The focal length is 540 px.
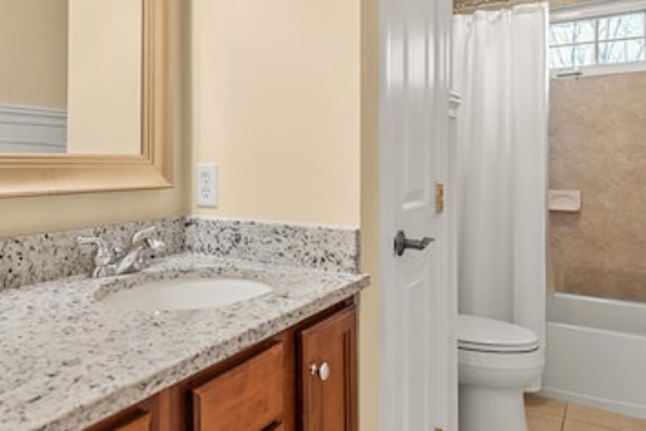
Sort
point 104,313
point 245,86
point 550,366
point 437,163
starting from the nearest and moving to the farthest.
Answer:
point 104,313, point 245,86, point 437,163, point 550,366

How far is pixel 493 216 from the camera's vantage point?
2.74 metres

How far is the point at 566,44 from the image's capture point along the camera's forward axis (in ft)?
10.9

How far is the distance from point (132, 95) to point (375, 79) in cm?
59

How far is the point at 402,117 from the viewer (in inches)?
57.4

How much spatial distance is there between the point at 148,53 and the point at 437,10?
0.92m

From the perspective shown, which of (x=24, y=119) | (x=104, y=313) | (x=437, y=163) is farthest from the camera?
(x=437, y=163)

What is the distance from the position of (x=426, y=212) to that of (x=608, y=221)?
2034 millimetres

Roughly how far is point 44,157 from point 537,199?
2.19 meters

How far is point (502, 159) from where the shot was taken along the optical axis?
2720 mm

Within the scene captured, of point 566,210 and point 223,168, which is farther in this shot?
point 566,210

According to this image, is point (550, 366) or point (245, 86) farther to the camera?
point (550, 366)

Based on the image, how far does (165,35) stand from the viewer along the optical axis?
4.36 feet

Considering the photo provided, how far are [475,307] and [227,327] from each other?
2.15 meters

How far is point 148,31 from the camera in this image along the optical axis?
1.31 metres

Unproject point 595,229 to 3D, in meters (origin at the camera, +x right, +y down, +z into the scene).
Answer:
(1.51, 0.07, 3.28)

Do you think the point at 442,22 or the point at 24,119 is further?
the point at 442,22

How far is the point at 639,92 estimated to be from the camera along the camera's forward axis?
3132 mm

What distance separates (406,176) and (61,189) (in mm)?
870

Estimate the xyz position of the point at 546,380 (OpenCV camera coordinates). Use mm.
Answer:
(1053, 785, 2819)

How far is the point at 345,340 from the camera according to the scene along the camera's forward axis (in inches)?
46.1

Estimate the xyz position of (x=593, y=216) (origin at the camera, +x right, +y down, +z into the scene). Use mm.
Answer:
(1500, -6, 3278)

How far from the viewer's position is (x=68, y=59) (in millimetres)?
1142
